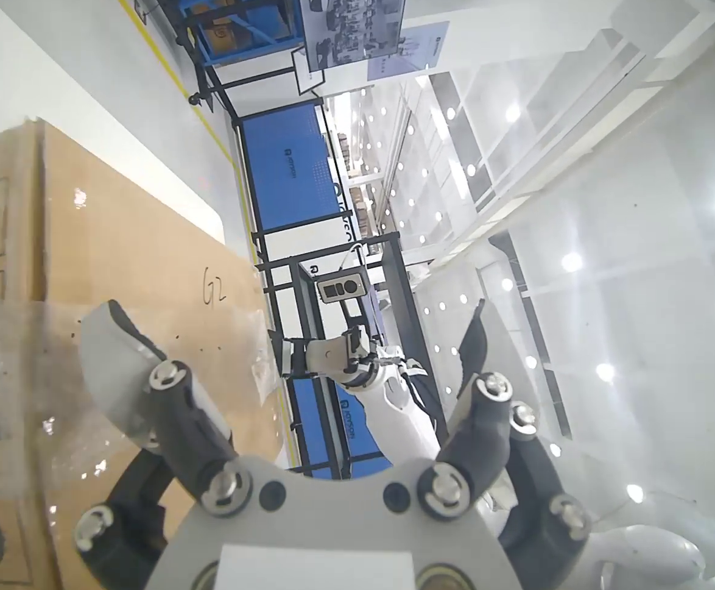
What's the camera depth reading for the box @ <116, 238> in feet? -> 0.4
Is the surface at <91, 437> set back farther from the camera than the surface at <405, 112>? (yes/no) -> no
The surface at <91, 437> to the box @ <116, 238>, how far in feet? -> 0.3
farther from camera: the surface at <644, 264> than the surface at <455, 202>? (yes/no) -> no
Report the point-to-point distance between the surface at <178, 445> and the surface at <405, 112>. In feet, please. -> 18.3
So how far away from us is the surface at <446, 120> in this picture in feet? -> 15.5
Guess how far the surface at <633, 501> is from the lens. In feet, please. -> 11.4
